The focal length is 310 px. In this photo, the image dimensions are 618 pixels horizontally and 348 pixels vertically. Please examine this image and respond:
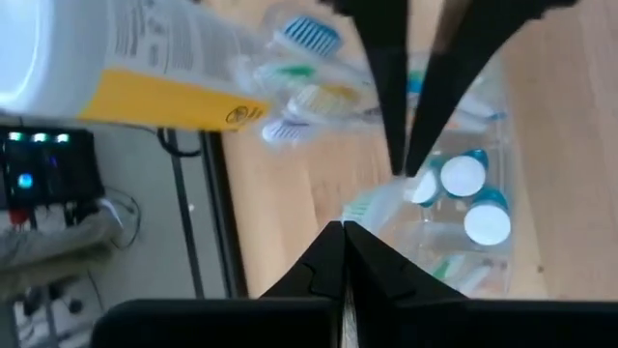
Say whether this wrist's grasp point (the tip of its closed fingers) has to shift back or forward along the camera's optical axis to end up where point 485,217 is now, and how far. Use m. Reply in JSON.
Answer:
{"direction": "forward", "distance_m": 0.058}

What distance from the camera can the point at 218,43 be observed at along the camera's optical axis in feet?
0.799

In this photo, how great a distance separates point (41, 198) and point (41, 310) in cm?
98.3

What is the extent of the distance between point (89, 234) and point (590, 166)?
7.227 ft

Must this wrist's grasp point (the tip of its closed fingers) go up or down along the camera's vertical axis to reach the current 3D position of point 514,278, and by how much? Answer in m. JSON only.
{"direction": "down", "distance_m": 0.061}

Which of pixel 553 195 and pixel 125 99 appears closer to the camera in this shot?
pixel 125 99

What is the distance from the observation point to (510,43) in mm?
234

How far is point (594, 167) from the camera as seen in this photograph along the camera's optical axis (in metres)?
0.216

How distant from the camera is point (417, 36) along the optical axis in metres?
0.265

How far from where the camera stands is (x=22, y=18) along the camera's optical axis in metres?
0.162

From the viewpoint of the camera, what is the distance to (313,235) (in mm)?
330

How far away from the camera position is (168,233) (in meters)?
1.743

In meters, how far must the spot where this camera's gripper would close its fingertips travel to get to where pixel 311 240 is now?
0.227

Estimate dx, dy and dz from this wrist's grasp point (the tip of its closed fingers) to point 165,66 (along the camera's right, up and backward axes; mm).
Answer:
(-108, 93, -98)

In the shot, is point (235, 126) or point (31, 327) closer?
point (235, 126)

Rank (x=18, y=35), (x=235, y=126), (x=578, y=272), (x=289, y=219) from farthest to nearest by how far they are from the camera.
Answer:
(x=289, y=219)
(x=235, y=126)
(x=578, y=272)
(x=18, y=35)

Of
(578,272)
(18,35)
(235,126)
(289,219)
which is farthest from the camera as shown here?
(289,219)

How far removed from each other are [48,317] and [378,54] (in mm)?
2994

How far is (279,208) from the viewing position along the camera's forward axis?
348mm

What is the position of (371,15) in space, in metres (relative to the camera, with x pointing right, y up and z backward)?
(0.019, 0.051, -0.098)

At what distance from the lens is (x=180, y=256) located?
67.26 inches

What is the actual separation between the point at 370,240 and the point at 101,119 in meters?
0.211

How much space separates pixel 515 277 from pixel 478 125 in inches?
4.87

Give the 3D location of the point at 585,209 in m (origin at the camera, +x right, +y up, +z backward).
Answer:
(0.195, -0.023, -0.220)

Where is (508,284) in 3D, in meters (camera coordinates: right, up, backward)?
(0.156, -0.085, -0.246)

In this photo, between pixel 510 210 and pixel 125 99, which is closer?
pixel 125 99

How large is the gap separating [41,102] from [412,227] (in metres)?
0.271
